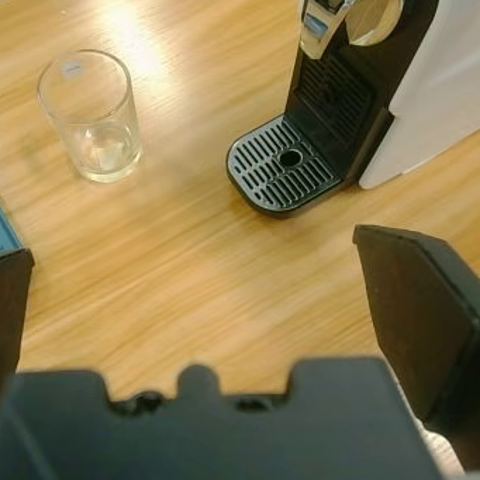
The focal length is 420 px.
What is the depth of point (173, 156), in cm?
39.1
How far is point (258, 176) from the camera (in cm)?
35.2
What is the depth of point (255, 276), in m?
0.347
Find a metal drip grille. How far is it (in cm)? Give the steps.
Pixel: (276, 168)
Opposite edges: (247, 133), (306, 203)
Size in pixels = √((306 - 247)² + (203 - 133)²) = 92 px
Physical size ≈ 8.2 cm
Depth = focal length × physical size / size in pixels = 420 × 8.2 / 92 = 37.4 cm
